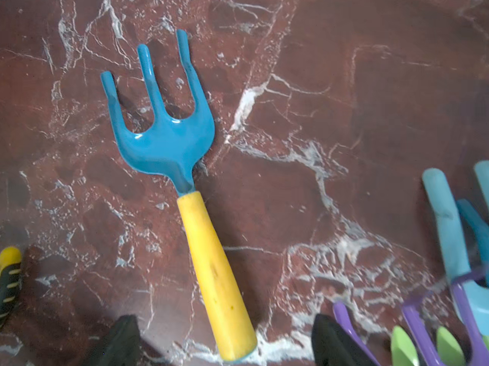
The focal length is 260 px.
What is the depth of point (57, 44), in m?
0.22
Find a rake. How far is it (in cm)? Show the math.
Pixel: (181, 178)
Edges: (138, 47), (238, 359)
Size in pixels = sqrt((238 - 138)^2 + (359 - 47)^2) = 328 px
True size: about 22.4 cm
Depth = focal length * true size / size in pixels = 260 * 22.4 / 328 = 17.8 cm
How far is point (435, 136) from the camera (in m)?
0.18
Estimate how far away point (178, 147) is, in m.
0.18
